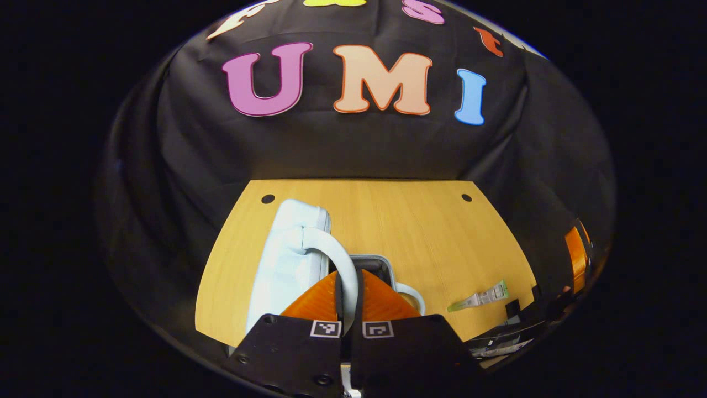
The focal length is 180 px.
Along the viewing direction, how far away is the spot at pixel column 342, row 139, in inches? 22.8
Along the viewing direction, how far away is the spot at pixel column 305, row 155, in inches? 24.4
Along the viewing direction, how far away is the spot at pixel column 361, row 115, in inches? 20.3
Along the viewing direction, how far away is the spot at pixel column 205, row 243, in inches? 27.8
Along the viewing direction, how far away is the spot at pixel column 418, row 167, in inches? 27.7
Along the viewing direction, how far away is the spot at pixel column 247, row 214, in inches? 21.7
